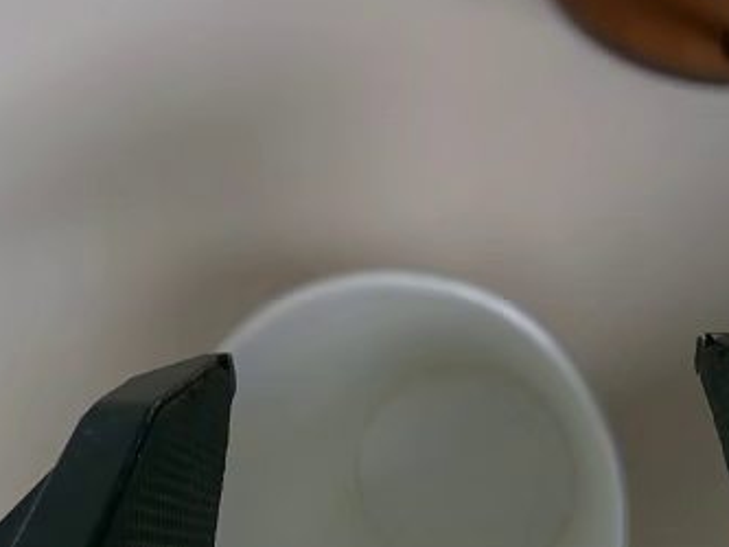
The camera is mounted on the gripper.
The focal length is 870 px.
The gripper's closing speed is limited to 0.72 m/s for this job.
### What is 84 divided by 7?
It is 12

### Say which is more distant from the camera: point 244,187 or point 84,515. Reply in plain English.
Point 244,187 lies farther out.

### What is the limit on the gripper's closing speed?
The gripper's closing speed is limited to 0.72 m/s.

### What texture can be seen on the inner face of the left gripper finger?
Fine ridges in a grid-like pattern

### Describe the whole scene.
A round white container, seen from above and open at the top, sits on a pale surface between two dark gripper fingers. Part of a brown rounded object shows in the top right corner. Most of the scene is blurry, with soft shadows on the surface.

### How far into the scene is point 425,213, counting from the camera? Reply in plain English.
The camera is 210 millimeters from point 425,213.

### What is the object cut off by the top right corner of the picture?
It is a rounded, glossy brown object, only partly in view.

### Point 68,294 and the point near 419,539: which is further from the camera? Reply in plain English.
I'd go with point 68,294.

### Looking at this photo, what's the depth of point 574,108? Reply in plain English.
About 203 millimeters from the camera.

